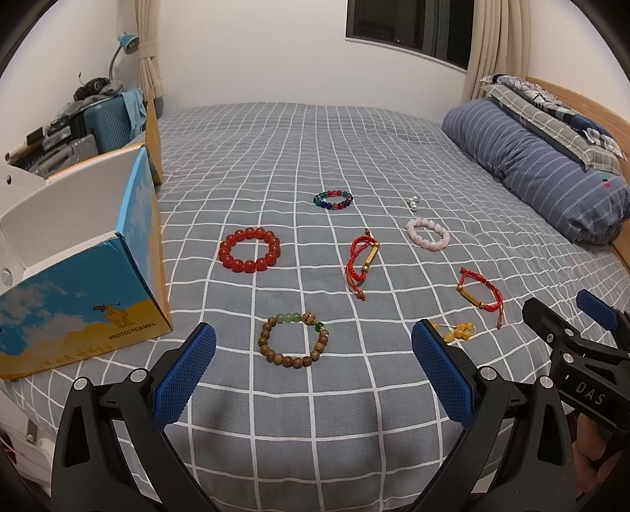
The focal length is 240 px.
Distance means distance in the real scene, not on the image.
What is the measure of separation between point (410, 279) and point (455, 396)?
20.7 centimetres

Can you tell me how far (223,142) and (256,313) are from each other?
65.6cm

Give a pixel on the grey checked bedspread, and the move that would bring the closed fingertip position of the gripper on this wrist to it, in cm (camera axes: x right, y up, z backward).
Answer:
[276,130], offset (-13.5, 50.5, -66.3)

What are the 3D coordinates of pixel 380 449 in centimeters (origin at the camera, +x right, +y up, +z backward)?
(4.8, -13.6, -12.8)

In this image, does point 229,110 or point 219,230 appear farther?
point 229,110

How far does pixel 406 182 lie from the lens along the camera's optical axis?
0.50 metres

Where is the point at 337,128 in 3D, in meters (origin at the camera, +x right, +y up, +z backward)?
(0.094, 0.506, -0.843)

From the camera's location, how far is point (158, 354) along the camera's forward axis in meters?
0.17

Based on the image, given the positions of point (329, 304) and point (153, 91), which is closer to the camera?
point (329, 304)

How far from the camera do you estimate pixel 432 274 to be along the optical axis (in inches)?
10.52

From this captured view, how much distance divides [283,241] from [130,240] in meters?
0.19

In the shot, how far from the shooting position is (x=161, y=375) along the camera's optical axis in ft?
0.21

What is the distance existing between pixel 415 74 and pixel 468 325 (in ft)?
4.23

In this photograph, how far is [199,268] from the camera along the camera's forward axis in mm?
250

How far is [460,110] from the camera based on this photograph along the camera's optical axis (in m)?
0.80

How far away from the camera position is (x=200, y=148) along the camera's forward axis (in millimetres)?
632

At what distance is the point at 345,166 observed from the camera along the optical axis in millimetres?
544

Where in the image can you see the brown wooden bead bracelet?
(293, 339)

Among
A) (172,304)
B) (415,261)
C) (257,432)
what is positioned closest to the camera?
(257,432)
